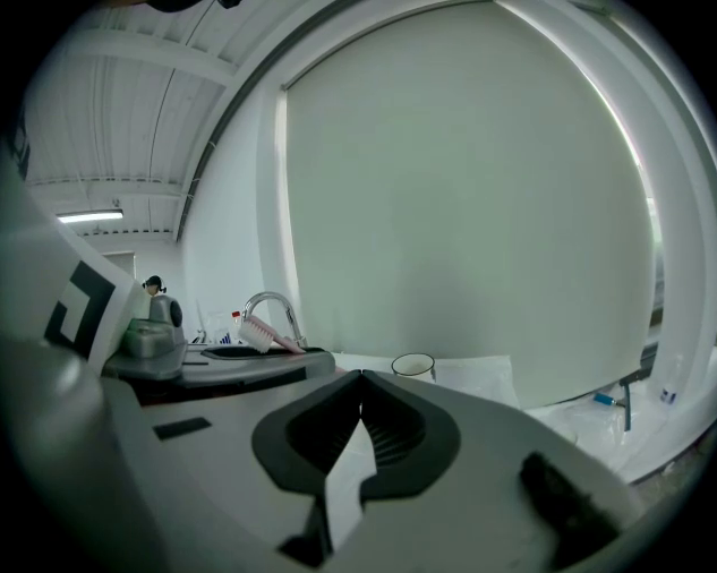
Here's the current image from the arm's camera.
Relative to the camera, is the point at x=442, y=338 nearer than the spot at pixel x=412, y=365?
No.

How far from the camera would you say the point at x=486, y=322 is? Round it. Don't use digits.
Forty-four centimetres.

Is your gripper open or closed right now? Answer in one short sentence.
The gripper is closed, with its tips touching.

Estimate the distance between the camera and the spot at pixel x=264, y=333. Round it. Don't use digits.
Eleven centimetres.

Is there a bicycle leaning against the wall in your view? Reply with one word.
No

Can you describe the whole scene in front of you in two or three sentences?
A dark-tipped gripper points towards a work area with a curved metal faucet, a pale brush with a pinkish handle, and a white round container with a dark rim. Behind them is a large pale blind covering a window, with light showing at its edges. On the left, a white ceiling with beams and a lit strip light can be seen.

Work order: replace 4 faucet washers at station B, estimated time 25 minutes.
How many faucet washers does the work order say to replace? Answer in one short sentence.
The work order says to replace 4 faucet washers.

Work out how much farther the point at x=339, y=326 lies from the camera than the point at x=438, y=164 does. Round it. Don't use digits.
Twenty-five centimetres.

